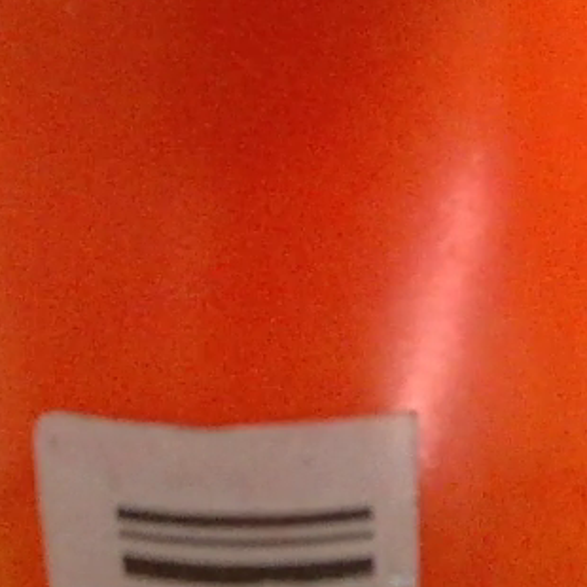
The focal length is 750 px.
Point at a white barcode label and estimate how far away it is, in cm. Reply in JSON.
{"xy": [235, 551], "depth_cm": 4.9}
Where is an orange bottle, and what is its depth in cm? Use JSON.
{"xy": [277, 69], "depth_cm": 4.5}
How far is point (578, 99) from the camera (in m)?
0.050
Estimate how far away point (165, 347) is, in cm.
4.8
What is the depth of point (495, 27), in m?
0.046
